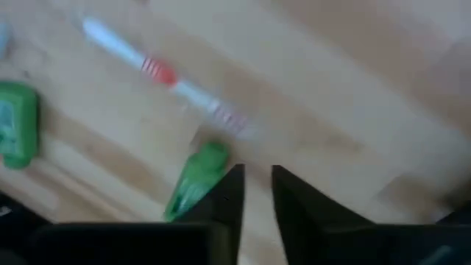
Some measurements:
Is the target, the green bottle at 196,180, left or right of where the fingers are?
Left.
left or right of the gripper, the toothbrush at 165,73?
Left.
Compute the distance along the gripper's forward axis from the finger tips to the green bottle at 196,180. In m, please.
0.071 meters.
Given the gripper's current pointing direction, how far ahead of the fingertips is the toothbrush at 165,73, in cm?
10.7 centimeters.
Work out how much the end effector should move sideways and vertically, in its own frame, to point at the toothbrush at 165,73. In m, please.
Left: 0.070 meters and up: 0.032 meters.
